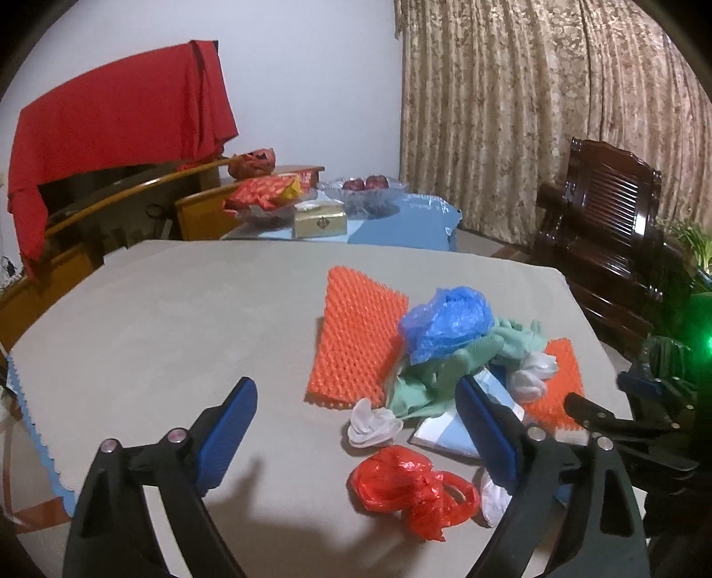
Q1. Would the spot at pixel [248, 165] be farther from the viewpoint than the spot at pixel [194, 274]? Answer in JSON.
A1. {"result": true}

Q2. At what distance from the camera does the grey table near [178, 320] appear in centimetres? Round it. Answer in JSON.
A2. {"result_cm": 35}

Q3. Find a red plastic bag. Give the pixel, then the depth in centimetres. Answer in JSON.
A3. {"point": [410, 489], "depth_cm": 14}

Q4. Can you see a blue-covered side table? Answer in JSON.
A4. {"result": true}

